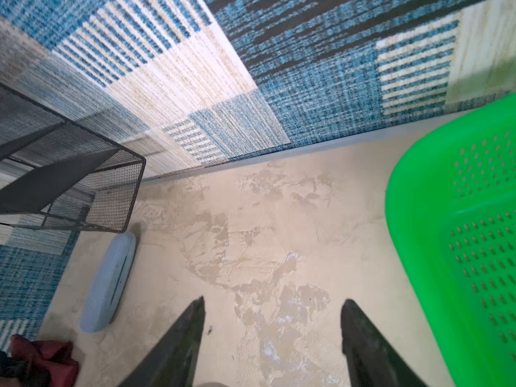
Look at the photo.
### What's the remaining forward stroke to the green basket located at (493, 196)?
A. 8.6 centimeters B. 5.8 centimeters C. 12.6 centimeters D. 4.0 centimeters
C

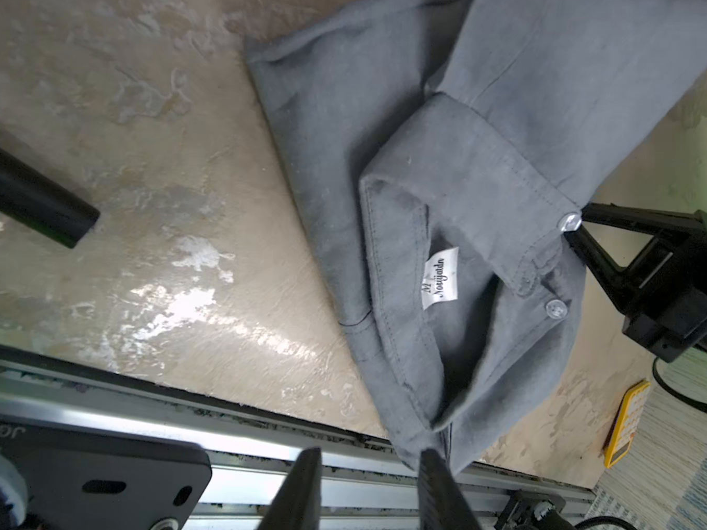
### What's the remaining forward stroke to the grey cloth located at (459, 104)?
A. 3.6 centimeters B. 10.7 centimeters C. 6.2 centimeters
B

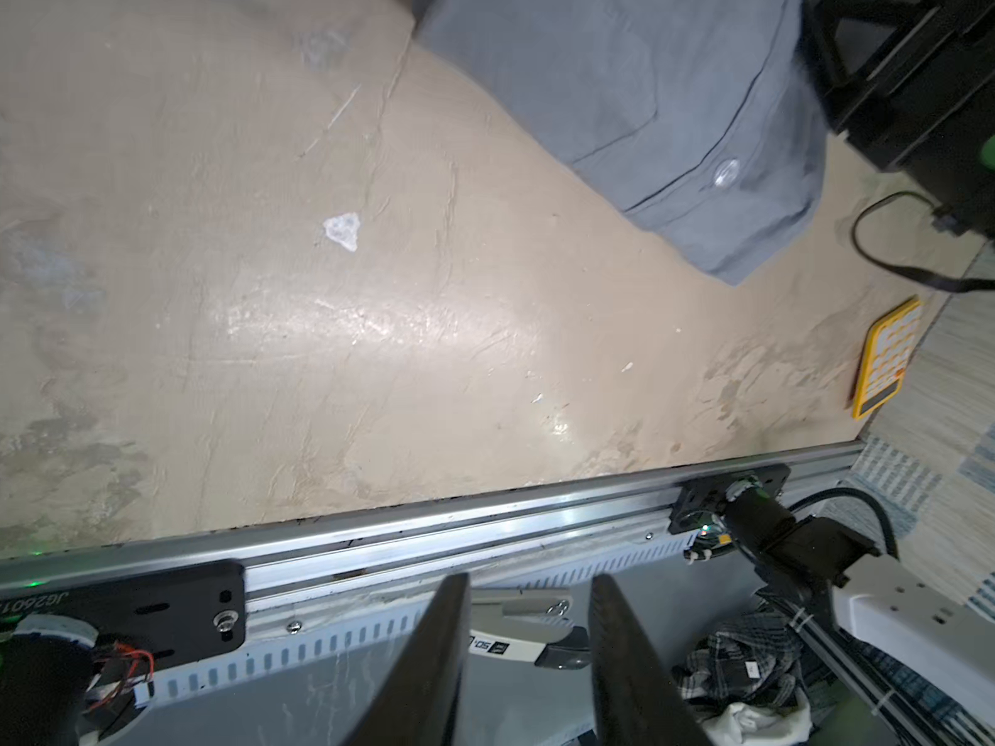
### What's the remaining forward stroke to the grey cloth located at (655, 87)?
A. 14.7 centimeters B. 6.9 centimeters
A

